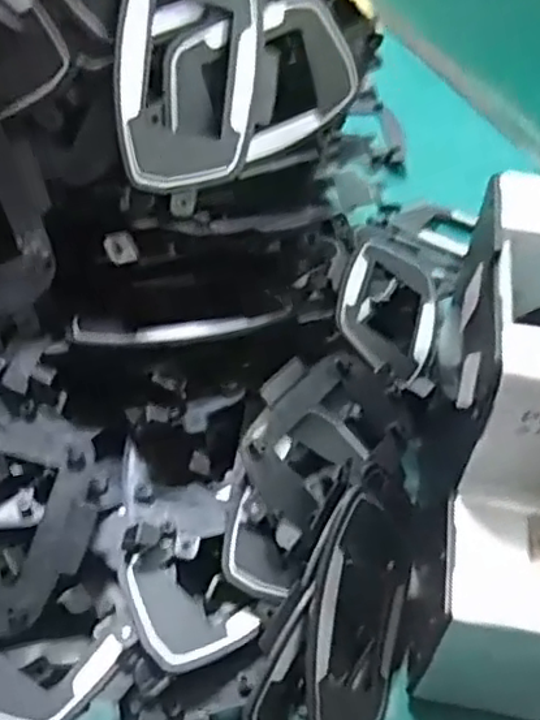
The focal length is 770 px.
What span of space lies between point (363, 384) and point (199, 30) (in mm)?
170

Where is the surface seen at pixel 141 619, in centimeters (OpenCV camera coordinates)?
(-5.0, 10.0, 29.0)

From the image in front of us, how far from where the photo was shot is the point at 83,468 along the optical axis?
32.2 cm

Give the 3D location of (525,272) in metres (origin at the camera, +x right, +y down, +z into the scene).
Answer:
(0.105, -0.035, 0.326)

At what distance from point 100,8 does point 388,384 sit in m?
0.208

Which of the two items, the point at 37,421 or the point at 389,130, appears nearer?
the point at 37,421

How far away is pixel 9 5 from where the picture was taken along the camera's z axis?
1.106 ft

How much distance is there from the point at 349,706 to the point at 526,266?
0.194 metres

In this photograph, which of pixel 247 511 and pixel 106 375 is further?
pixel 106 375

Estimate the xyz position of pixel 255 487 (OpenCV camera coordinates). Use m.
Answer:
(-0.006, 0.054, 0.321)

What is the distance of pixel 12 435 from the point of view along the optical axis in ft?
1.079

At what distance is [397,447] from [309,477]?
0.149 feet

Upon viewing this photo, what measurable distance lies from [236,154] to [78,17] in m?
0.084

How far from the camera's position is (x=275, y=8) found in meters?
0.360

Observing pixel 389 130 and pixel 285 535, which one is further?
pixel 389 130

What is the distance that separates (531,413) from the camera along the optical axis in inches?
10.49

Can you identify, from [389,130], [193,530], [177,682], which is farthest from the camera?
[389,130]

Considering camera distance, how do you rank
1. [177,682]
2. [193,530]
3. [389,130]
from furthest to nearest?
1. [389,130]
2. [193,530]
3. [177,682]

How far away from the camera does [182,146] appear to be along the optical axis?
0.347 meters

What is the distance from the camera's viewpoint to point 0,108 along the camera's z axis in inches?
13.09

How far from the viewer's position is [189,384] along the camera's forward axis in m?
0.345

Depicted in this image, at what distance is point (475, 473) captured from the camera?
28.6 cm

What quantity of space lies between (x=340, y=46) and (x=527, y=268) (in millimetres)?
144
